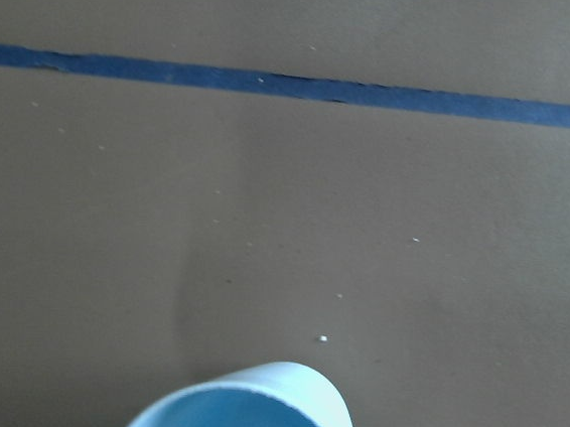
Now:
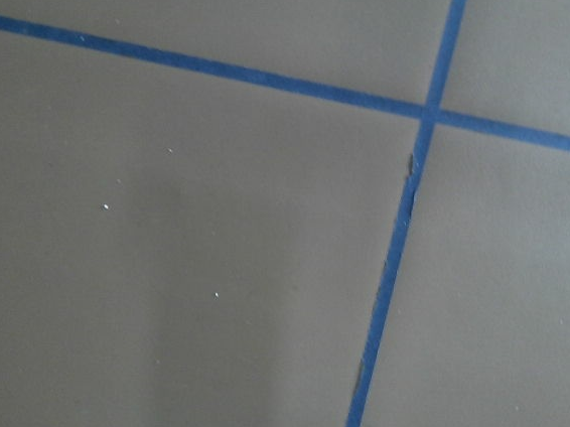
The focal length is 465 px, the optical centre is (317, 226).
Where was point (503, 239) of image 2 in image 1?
out of view
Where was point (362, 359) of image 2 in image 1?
out of view
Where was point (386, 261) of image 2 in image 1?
out of view
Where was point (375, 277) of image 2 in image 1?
out of view
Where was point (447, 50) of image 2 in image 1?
out of view
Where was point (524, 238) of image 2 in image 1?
out of view
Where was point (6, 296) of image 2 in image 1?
out of view
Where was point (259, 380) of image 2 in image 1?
out of view
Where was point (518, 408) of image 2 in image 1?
out of view
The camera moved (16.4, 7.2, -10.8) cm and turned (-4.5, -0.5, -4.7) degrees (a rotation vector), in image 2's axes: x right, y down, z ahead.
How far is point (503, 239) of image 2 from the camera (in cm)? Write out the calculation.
In image 1: out of view, so can't triangulate
Depth ~ 31.6 cm
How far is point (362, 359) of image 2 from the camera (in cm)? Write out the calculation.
In image 1: out of view, so can't triangulate
Depth ~ 32.6 cm
